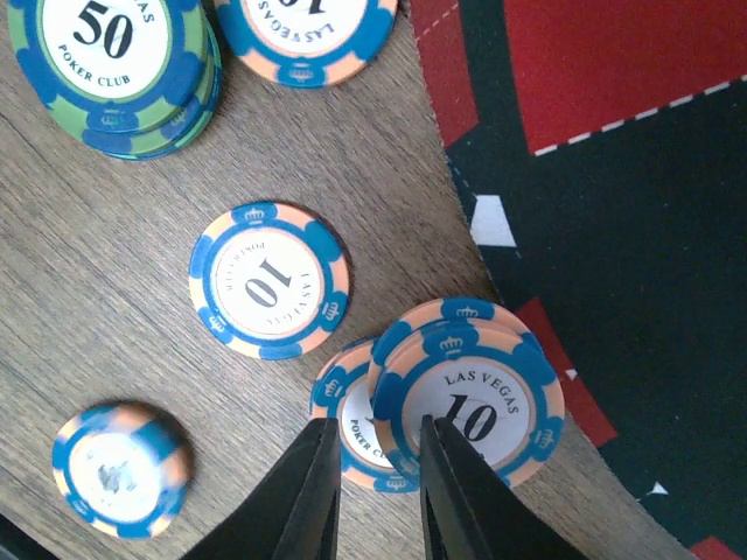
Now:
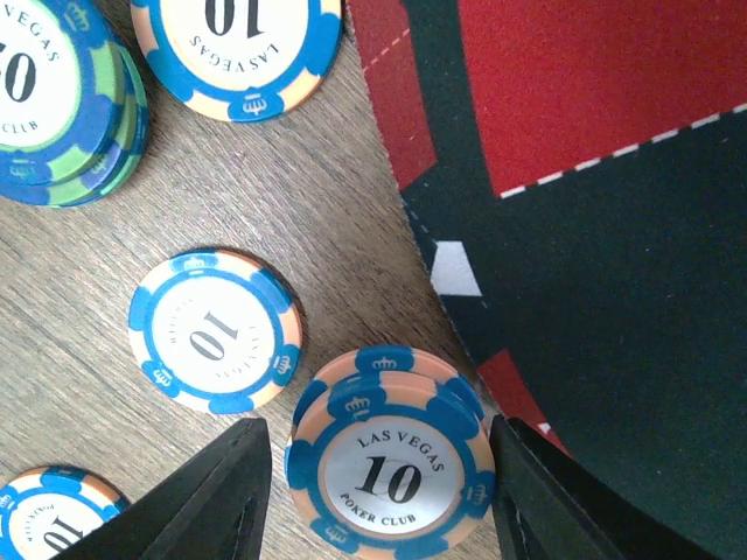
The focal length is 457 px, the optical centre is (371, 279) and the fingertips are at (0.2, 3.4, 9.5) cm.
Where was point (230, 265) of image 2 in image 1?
[287, 216]
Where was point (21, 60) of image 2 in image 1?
[120, 21]
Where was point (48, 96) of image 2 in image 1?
[141, 53]
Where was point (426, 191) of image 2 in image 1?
[468, 149]
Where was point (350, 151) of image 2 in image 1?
[400, 113]
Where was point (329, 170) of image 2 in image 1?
[381, 131]
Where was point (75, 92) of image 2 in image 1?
[166, 50]
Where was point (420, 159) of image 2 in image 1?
[464, 119]
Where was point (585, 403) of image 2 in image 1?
[609, 349]
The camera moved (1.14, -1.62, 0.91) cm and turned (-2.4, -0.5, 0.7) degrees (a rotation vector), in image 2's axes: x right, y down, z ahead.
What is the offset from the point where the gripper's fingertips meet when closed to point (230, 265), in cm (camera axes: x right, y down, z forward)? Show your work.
In image 1: (287, 216)
Lens distortion: small
Corrected for the turn = (287, 216) rotated by (2.4, 0.5, -0.7) degrees = (290, 197)
Disparity in y = 197 - 265 = -68 px
Pixels from centre = 197 - 279 = -82 px
Depth = (focal length * move down - pixels from centre * move ahead) / disparity = (457 * (-1.62) - (-82) * 0.91) / (-68) = (-740.34 - (-74.62)) / (-68) = -665.72 / (-68) = 9.8 cm
Right of the camera = (x - centre x) * depth / focal length = (230 - 371) * 9.8 / 457 = -3.0 cm
Down from the camera = (y - centre y) * depth / focal length = (265 - 279) * 9.8 / 457 = -0.3 cm
From the fingertips = (right, down, depth) - fingertips = (-3.0, -0.3, 9.8) - (0.2, 3.4, 9.5) = (-3.2, -3.7, 0.3) cm
Between the fingers? no
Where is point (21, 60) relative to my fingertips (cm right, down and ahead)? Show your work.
In image 1: (120, 21)
Lens distortion: small
Corrected for the turn = (120, 21) rotated by (2.4, 0.5, -0.7) degrees = (116, 0)
Disparity in x = 116 - 21 = 95 px
Pixels from centre = 116 - 371 = -255 px
Depth = (focal length * move right - pixels from centre * move ahead) / disparity = (457 * 1.14 - (-255) * 0.91) / 95 = (520.98 - (-232.05)) / 95 = 753.03 / 95 = 7.9 cm
Right of the camera = (x - centre x) * depth / focal length = (21 - 371) * 7.9 / 457 = -6.1 cm
Down from the camera = (y - centre y) * depth / focal length = (60 - 279) * 7.9 / 457 = -3.8 cm
From the fingertips = (right, down, depth) - fingertips = (-6.1, -3.8, 7.9) - (0.2, 3.4, 9.5) = (-6.3, -7.2, -1.6) cm
Between the fingers? no
